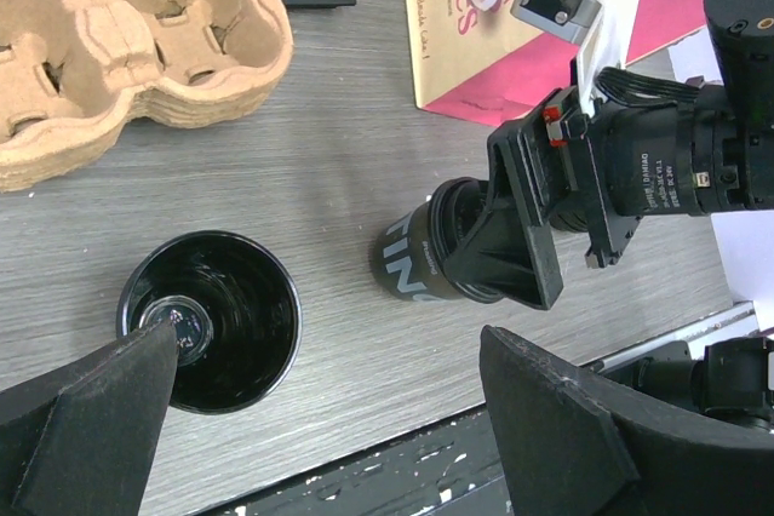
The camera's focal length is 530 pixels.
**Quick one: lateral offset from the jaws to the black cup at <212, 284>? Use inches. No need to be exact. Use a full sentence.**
The sideways correction needed to align the end effector with the black cup at <212, 284> is 3 inches to the left.

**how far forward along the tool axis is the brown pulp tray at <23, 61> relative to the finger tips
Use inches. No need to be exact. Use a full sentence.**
The along-axis distance from the fingertips to the brown pulp tray at <23, 61> works out to 8 inches.

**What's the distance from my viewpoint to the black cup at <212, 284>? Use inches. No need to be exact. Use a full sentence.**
Seen from the camera, the black cup at <212, 284> lies at a depth of 13 inches.

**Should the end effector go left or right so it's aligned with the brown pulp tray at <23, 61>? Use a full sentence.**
From the hand's current position, the brown pulp tray at <23, 61> is to the left.

